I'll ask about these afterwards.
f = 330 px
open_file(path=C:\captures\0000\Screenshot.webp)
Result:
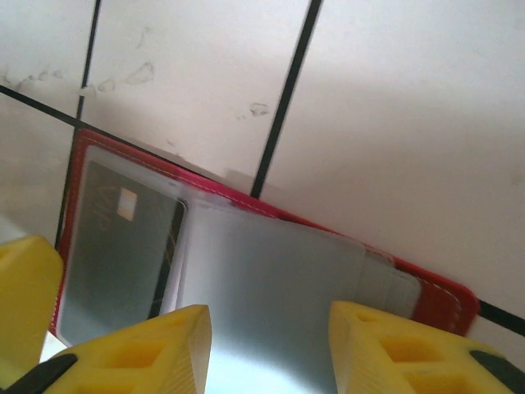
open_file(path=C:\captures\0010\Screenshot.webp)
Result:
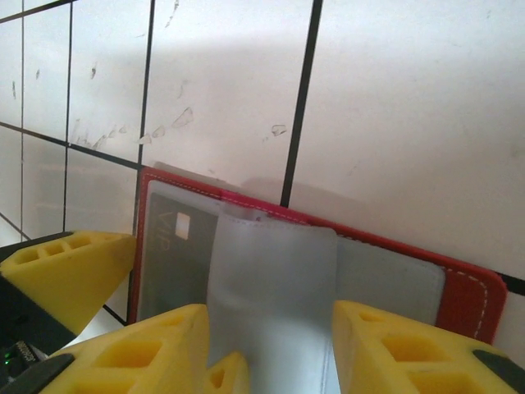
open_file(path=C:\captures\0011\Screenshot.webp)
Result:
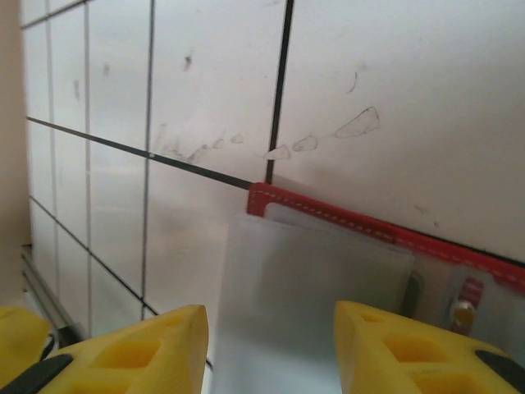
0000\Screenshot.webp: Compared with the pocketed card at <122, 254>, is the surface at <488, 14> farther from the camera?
No.
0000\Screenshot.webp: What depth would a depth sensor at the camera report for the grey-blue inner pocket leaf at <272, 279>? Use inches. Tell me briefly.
Looks like 4.0 in.
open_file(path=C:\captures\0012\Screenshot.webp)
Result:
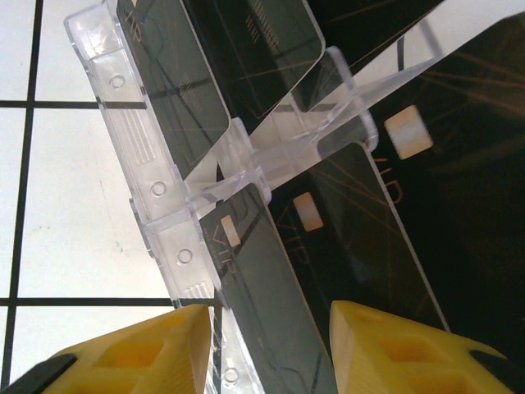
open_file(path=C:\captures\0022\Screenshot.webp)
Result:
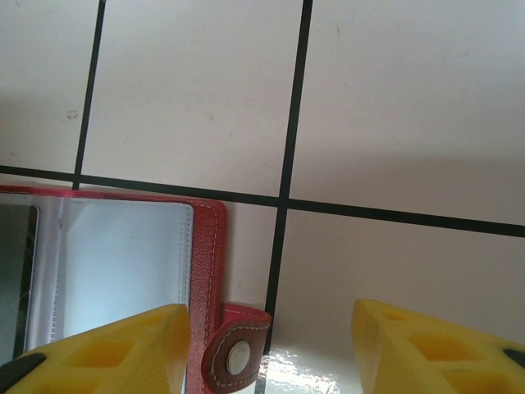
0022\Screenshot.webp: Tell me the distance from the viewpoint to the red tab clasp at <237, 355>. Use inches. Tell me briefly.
About 4.4 in from the camera.
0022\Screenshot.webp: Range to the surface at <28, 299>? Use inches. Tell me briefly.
Approximately 5.7 in.
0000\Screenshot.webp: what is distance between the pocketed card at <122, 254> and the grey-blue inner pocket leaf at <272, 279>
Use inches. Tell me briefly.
Close to 2.5 in.
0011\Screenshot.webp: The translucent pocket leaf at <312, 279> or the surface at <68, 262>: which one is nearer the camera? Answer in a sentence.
Pretty sure it's the translucent pocket leaf at <312, 279>.
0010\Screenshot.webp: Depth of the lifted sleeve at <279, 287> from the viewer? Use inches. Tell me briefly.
About 4.3 in.
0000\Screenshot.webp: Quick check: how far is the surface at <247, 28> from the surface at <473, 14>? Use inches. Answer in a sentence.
It's about 2.5 in.
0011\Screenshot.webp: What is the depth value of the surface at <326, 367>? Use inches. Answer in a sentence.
The camera is 4.3 in from the surface at <326, 367>.
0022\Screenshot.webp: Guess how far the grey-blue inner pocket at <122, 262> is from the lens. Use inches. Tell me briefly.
5.5 in from the camera.
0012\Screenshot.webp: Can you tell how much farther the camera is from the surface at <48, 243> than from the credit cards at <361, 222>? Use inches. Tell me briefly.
Roughly 3.0 in farther from the camera.
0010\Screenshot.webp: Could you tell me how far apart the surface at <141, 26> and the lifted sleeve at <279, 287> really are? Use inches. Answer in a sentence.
It comes to 6.1 in.
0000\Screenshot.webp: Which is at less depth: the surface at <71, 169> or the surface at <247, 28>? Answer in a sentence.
The nearer one is the surface at <247, 28>.
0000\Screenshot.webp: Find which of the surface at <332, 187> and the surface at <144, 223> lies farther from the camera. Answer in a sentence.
The surface at <144, 223>, it's more distant.
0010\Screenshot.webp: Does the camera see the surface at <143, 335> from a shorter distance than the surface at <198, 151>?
Yes.
